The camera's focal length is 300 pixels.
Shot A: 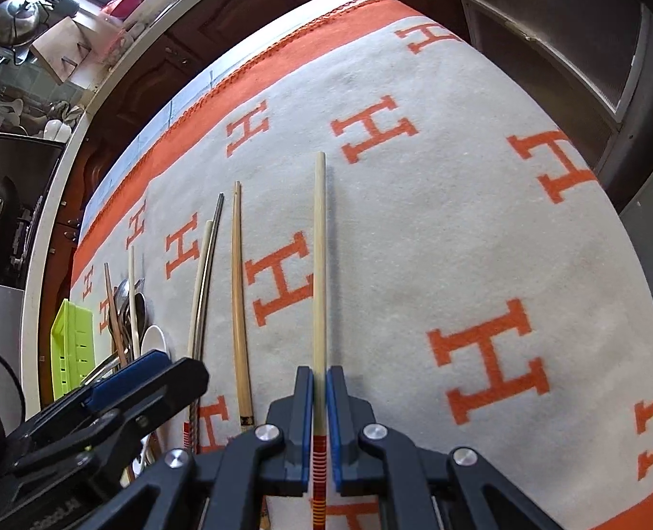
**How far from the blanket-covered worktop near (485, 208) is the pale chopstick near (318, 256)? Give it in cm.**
Approximately 8.5 cm

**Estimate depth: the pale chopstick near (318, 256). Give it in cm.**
Approximately 14.4 cm

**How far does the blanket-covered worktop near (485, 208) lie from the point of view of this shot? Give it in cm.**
Approximately 12.4 cm

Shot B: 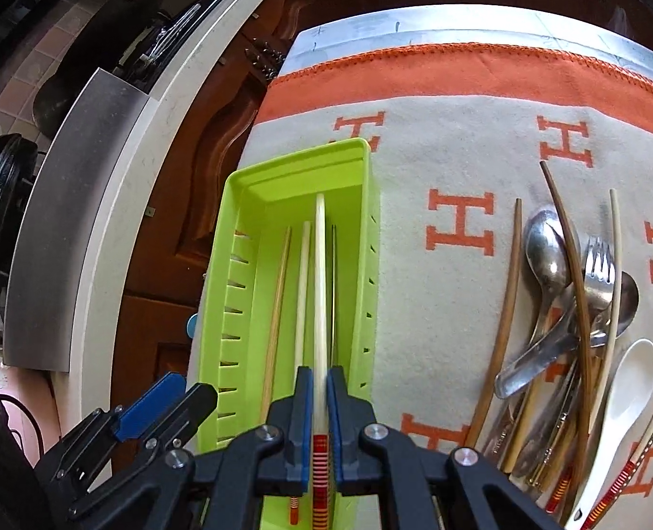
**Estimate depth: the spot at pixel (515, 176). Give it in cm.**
Approximately 16.4 cm

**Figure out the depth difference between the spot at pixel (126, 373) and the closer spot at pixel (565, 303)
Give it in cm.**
Approximately 13.2 cm

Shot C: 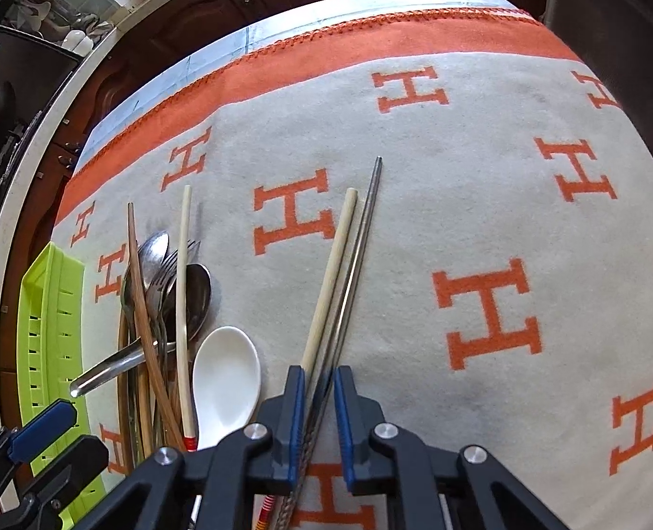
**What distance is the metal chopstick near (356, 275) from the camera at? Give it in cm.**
Approximately 13.5 cm

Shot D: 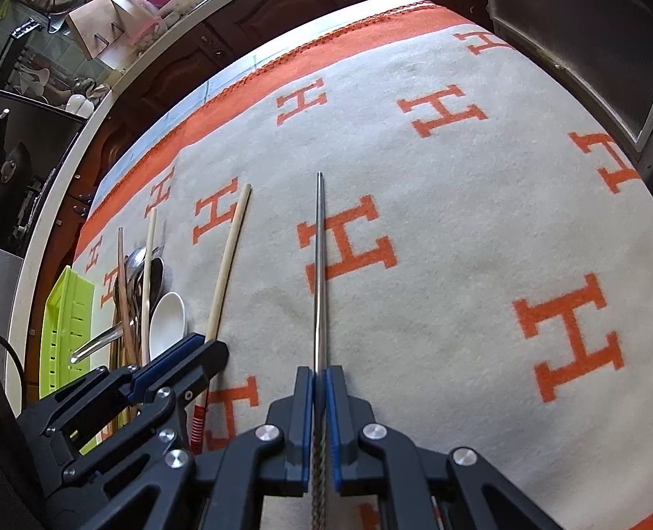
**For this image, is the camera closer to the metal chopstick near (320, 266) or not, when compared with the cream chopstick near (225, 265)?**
Yes

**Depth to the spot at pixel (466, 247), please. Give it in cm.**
Approximately 12.0 cm

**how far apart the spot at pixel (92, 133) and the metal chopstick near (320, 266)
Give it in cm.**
Approximately 77.2 cm

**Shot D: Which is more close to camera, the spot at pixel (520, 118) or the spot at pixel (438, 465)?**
The spot at pixel (438, 465)

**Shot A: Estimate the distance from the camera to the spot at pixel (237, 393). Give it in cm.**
Approximately 15.9 cm

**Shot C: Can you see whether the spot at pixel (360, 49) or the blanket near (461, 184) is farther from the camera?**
The spot at pixel (360, 49)

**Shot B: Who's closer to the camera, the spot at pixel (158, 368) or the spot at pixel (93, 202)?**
The spot at pixel (93, 202)

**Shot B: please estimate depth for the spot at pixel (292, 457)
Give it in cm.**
Approximately 6.5 cm

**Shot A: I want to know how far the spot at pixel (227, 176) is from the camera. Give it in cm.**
Approximately 21.8 cm

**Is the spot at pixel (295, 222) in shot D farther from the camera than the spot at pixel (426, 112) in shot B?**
No

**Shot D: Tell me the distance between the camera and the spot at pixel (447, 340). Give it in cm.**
Approximately 10.9 cm

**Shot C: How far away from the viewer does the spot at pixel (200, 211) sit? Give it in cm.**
Approximately 17.9 cm

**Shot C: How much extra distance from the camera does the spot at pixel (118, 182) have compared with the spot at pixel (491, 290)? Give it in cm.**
Approximately 12.1 cm

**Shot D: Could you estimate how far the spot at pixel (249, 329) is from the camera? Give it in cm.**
Approximately 15.3 cm

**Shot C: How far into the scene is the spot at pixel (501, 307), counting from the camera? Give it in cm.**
Approximately 11.2 cm

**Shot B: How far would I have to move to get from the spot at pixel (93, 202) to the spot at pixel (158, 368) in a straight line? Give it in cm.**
Approximately 21.7 cm

